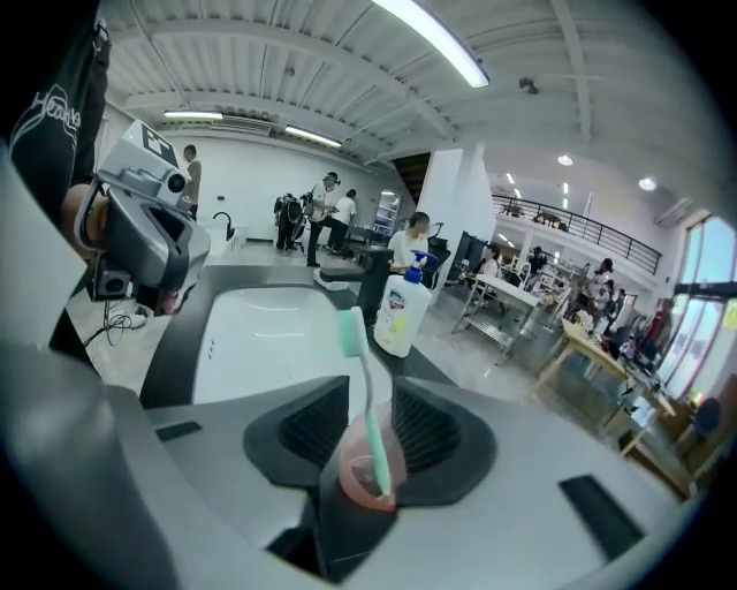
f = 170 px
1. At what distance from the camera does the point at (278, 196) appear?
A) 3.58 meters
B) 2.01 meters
A)
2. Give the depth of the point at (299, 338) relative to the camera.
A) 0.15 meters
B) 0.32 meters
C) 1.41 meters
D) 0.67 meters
B)
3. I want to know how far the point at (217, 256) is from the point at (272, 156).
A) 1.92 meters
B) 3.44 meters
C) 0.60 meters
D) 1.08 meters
B)
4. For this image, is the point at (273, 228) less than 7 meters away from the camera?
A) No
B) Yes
B)
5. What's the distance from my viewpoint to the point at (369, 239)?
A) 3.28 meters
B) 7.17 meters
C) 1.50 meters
A)
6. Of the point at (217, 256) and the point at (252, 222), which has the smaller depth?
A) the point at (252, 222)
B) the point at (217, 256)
B)
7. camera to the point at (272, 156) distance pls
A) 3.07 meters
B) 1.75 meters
A)
